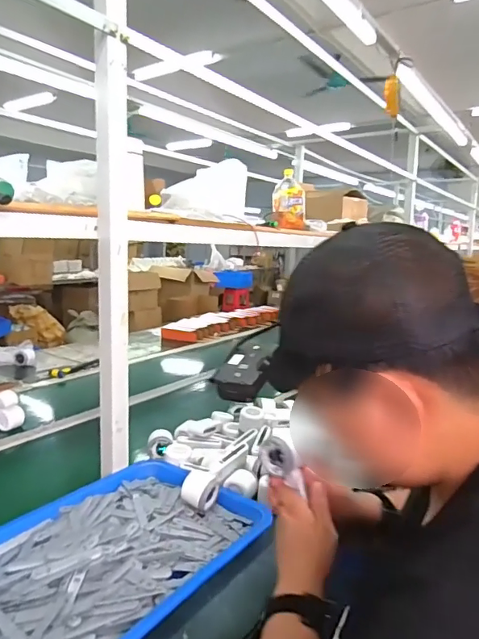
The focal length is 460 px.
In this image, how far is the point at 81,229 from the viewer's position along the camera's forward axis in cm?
86.5

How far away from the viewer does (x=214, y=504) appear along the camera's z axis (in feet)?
2.903

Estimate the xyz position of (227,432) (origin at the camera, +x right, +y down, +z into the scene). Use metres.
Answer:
(-0.031, 0.276, 1.160)

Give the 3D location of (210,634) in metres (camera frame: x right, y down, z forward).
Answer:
(-0.038, 0.414, 0.633)

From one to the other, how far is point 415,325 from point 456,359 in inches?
1.88

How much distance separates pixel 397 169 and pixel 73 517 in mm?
2536

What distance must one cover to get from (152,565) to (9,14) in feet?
5.161

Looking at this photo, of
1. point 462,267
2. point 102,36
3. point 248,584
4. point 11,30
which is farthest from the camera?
point 11,30

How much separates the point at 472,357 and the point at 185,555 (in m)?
0.569

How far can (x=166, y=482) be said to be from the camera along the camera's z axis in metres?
0.960

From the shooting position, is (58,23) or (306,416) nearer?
(306,416)

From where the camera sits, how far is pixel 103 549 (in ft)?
2.336

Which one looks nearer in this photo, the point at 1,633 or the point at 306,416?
the point at 306,416

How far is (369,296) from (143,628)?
509 mm

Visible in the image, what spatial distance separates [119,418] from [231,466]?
24.3 cm

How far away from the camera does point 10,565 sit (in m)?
0.700

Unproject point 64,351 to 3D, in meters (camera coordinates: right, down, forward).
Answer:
(-0.752, 0.135, 2.008)

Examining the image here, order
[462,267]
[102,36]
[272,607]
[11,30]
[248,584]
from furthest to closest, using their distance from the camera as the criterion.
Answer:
[11,30] > [102,36] > [248,584] > [272,607] > [462,267]

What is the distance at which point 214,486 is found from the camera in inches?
34.93

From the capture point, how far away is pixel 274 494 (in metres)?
0.692

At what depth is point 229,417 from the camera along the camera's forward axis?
3.962 feet

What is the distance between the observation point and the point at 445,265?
40.4cm
